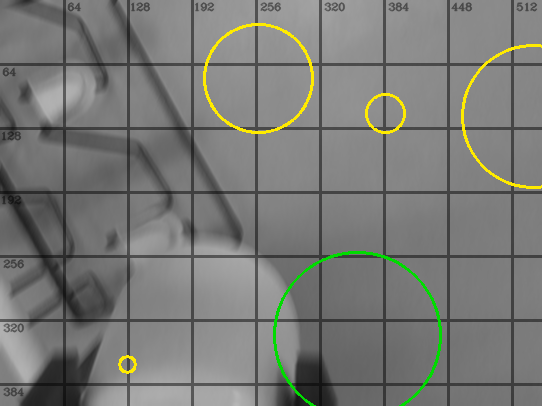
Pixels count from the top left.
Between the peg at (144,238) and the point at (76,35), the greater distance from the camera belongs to the point at (76,35).
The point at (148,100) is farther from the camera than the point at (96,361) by 21.4 cm.
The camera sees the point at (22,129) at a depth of 37.2 cm.
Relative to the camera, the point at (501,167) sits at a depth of 36.3 cm.
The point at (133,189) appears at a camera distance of 37.6 cm.
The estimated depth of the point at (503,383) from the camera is 38.8 cm.
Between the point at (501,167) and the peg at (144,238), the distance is 23.4 cm.
